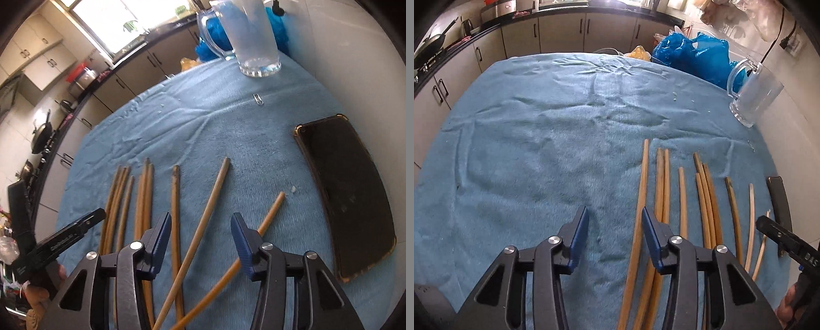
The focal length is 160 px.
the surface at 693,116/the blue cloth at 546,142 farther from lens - The surface at 693,116
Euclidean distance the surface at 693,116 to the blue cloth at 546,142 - 216 mm
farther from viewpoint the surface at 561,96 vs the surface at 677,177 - The surface at 561,96
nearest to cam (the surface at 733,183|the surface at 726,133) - The surface at 733,183
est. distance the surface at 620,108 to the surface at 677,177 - 112 mm
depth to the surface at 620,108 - 193 mm
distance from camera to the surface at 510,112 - 164 mm
